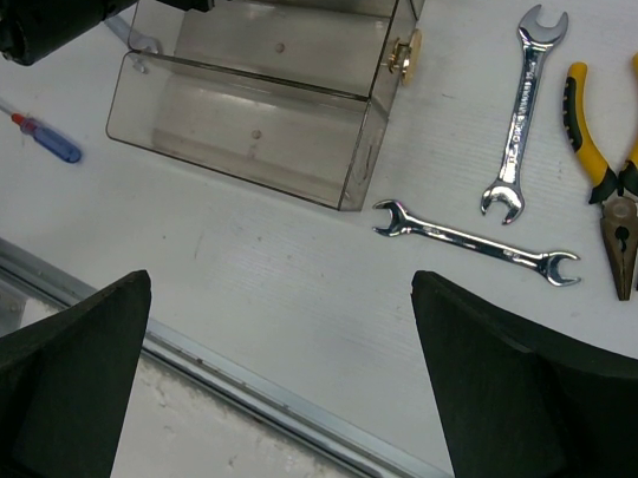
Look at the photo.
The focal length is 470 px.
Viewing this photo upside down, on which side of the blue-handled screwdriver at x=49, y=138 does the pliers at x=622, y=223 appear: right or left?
left
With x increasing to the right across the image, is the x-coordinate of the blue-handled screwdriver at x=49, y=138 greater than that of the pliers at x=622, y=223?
no
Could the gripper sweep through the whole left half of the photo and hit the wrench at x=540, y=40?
no
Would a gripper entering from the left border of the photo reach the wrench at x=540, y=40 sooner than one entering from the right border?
no
